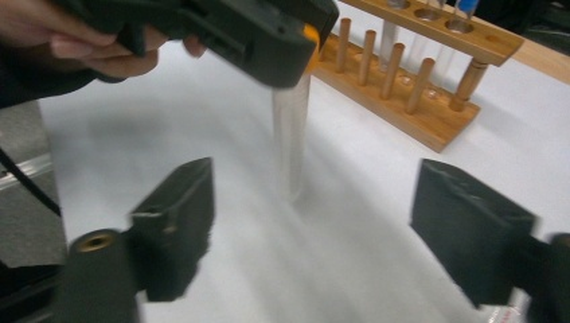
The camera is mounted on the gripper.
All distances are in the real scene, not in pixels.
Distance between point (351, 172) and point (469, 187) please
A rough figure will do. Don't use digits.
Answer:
Eighteen centimetres.
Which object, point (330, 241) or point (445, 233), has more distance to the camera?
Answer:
Point (330, 241).
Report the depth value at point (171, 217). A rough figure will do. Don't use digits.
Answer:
Seven centimetres.
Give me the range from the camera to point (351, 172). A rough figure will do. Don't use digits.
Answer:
Twenty-six centimetres.
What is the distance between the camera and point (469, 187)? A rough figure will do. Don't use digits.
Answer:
Eight centimetres.
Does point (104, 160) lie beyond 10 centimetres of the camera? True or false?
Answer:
True.
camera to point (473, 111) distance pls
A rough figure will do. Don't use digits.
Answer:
Twenty-eight centimetres.
